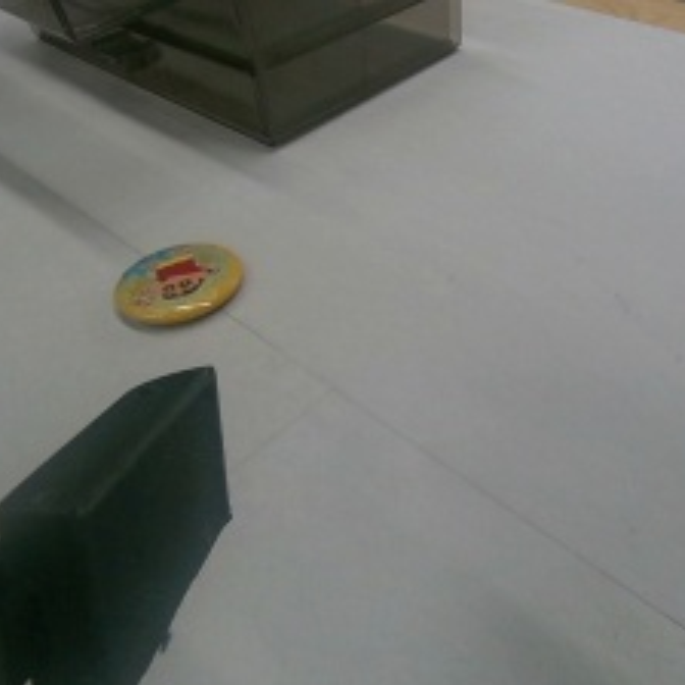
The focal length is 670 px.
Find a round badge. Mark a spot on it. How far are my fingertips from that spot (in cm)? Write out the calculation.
Where the fingertips would meet: pixel (482, 405), depth ~ 11.2 cm
Round badge: pixel (185, 279), depth ~ 23.0 cm
Ahead = object depth - fingertip depth = 23.0 - 11.2 = 11.8 cm
Right of the fingertips ~ -9.4 cm
Down from the fingertips ~ -3.6 cm
Distance = sqrt(ahead**2 + right**2 + down**2) = sqrt(11.8**2 + (-9.4)**2 + (-3.6)**2) = 15.5 cm
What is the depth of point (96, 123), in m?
0.33
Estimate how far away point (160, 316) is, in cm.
21.9
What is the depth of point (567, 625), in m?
0.15
